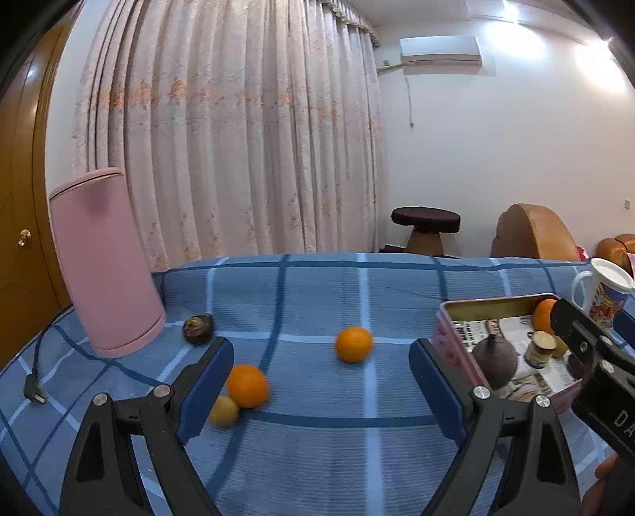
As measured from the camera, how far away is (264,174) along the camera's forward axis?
1.19 metres

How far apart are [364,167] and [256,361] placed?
209.9 centimetres

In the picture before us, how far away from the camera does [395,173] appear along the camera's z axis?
7.699ft

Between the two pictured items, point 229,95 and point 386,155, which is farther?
point 386,155

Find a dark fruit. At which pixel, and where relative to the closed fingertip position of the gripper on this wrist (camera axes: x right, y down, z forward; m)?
(198, 328), offset (-0.143, 0.030, 0.128)

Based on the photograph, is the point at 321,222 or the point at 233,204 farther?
the point at 321,222

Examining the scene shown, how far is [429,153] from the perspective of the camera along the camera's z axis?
81.30 inches

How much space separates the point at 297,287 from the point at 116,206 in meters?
0.26

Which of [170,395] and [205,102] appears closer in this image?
[170,395]

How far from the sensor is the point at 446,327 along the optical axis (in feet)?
0.69

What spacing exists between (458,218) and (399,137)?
42.73 inches

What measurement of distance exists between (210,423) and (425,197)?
2.59 m

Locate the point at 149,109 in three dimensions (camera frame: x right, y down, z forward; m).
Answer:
(-0.652, -0.629, 0.600)

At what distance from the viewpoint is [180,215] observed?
85.7cm

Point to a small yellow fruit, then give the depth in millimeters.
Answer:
[223, 411], 158 millimeters

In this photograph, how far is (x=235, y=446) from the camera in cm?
14.5

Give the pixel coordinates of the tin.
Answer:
[448, 318]

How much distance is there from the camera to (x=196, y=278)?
0.33m

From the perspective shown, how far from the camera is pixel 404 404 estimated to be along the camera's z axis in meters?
0.18

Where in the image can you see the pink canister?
[105, 262]

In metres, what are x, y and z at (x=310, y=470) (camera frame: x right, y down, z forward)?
(-0.006, 0.137, 0.129)

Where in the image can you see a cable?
(33, 381)
